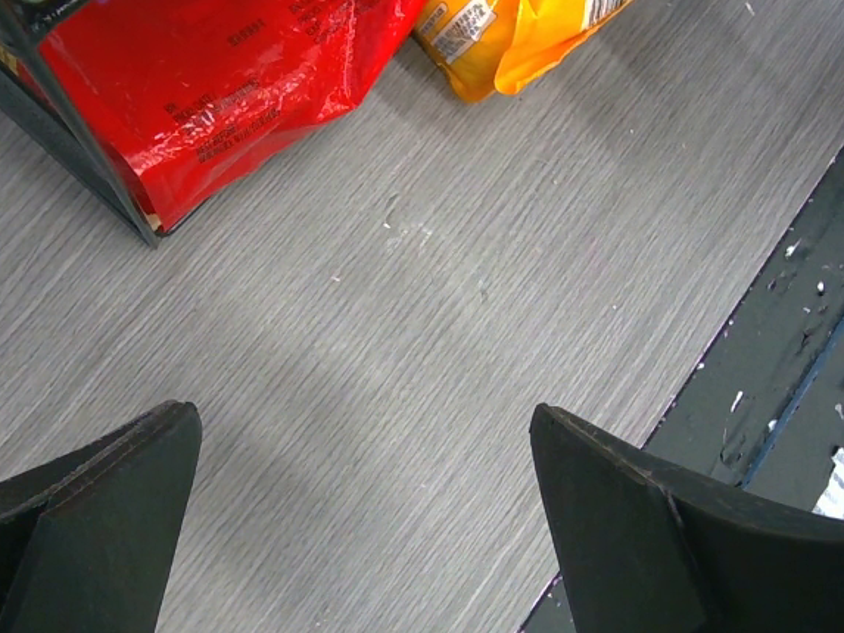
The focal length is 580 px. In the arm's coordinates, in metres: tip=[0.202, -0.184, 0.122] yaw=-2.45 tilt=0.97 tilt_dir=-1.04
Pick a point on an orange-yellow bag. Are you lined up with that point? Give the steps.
Orange-yellow bag: at (495, 39)
Going straight down, the gripper lands at: (312, 403)
Gap right in the image: about 0.068 m
Gap up in the image: about 0.148 m
Image right, in the arm's axes = (cos(yaw), sin(yaw)) = (cos(-2.45), sin(-2.45)) = (-0.770, -0.638)
Image up, in the arm's axes = (-sin(yaw), cos(yaw)) = (0.638, -0.770)
Move = gap right * image right + gap up * image up = 0.068 * (-0.770, -0.638) + 0.148 * (0.638, -0.770) = (0.042, -0.157) m
New position = tip + move = (0.202, -0.184) + (0.042, -0.157) = (0.244, -0.341) m
Distance to move = sqrt(0.042^2 + (-0.157)^2) = 0.163 m
Lined up (within 0.02 m)? 0.163 >= 0.02, so no
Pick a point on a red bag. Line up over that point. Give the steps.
Red bag: at (193, 83)
Going straight down, the gripper lands at: (312, 403)
Gap right in the image: about -0.047 m
Gap up in the image: about 0.102 m
Image right, in the arm's axes = (cos(yaw), sin(yaw)) = (cos(-2.45), sin(-2.45)) = (-0.770, -0.638)
Image up, in the arm's axes = (-sin(yaw), cos(yaw)) = (0.638, -0.770)
Move = gap right * image right + gap up * image up = -0.047 * (-0.770, -0.638) + 0.102 * (0.638, -0.770) = (0.101, -0.049) m
New position = tip + move = (0.202, -0.184) + (0.101, -0.049) = (0.303, -0.233) m
Distance to move = sqrt(0.101^2 + (-0.049)^2) = 0.112 m
Lined up already (within 0.02 m)? 0.112 >= 0.02, so no
